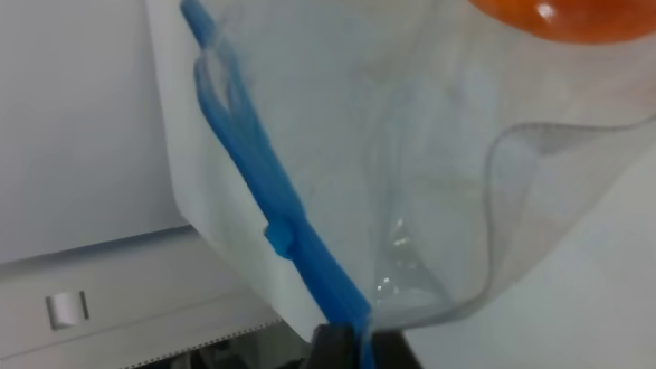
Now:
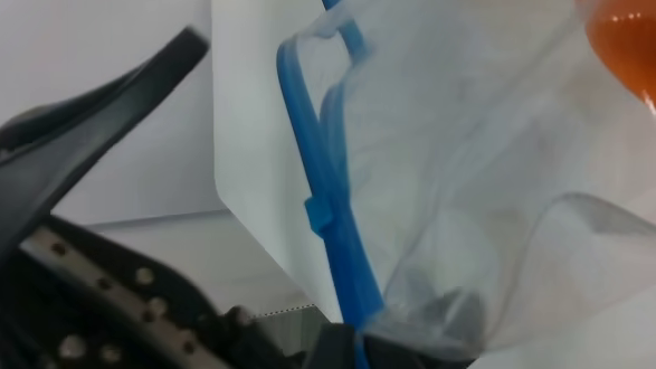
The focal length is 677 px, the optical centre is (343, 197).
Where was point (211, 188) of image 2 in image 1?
[172, 205]
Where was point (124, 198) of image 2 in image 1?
[86, 223]
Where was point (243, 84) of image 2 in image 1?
[182, 100]
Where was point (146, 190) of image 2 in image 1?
[108, 213]
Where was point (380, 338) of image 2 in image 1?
on the gripper
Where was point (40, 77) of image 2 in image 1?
out of view
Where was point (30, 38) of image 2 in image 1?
out of view
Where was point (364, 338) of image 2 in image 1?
on the gripper
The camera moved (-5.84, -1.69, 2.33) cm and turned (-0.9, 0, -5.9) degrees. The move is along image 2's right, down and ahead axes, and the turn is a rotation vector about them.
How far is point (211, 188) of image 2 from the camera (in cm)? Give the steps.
In image 1: (172, 205)
Lens distortion: small
Corrected for the turn = (172, 205) rotated by (0.9, 0, 5.9) degrees = (173, 177)
Parallax in x = 173 − 211 = -38 px
Pixels from centre = 173 − 343 = -170 px
Depth = (focal length × move right − pixels from centre × move ahead) / parallax = (677 × (-5.84) − (-170) × 2.33) / (-38) = (-3953.68 − (-396.1)) / (-38) = -3557.58 / (-38) = 93.6 cm
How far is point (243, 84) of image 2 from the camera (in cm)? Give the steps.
In image 1: (182, 100)
Lens distortion: small
Corrected for the turn = (182, 100) rotated by (0.9, 0, 5.9) degrees = (193, 73)
Parallax in x = 193 − 243 = -50 px
Pixels from centre = 193 − 343 = -150 px
Depth = (focal length × move right − pixels from centre × move ahead) / parallax = (677 × (-5.84) − (-150) × 2.33) / (-50) = (-3953.68 − (-349.5)) / (-50) = -3604.18 / (-50) = 72.1 cm
